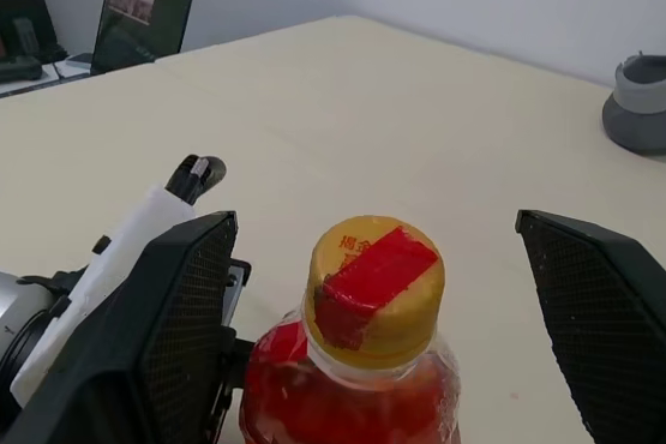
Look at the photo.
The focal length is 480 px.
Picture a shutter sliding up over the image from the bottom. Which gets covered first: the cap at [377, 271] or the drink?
the drink
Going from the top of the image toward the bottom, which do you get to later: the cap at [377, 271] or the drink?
the drink
